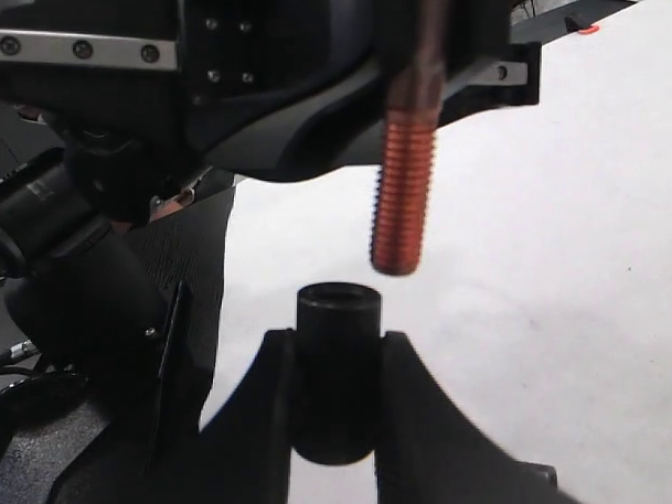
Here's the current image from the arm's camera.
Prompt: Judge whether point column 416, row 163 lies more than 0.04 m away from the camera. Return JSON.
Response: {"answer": true}

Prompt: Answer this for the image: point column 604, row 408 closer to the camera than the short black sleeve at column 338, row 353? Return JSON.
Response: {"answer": false}

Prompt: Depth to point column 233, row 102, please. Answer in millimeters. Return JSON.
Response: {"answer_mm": 121}

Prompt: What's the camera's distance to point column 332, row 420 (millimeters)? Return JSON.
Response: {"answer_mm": 114}

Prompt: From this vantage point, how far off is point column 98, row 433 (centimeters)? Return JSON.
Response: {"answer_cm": 37.9}

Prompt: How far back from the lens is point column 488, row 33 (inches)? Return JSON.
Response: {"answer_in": 3.8}

